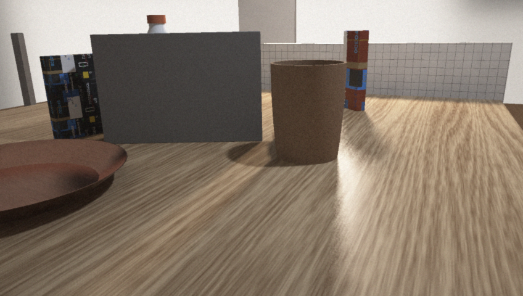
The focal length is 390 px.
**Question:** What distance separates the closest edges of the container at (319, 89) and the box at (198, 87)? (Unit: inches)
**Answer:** ~1.8 in.

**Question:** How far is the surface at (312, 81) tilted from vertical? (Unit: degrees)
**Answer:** ~1°.

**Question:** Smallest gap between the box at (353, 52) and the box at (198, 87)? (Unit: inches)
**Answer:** ~10.2 in.

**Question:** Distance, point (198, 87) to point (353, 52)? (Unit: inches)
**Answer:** ~14.1 in.

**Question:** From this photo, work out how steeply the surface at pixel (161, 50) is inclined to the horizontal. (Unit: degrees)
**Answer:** ~90°.

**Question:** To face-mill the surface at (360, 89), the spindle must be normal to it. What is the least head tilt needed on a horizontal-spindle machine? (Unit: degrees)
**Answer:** ~0°.

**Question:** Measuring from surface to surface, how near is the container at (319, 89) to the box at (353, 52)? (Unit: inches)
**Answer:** ~10.4 in.

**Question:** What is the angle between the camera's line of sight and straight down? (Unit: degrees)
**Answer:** ~73°.

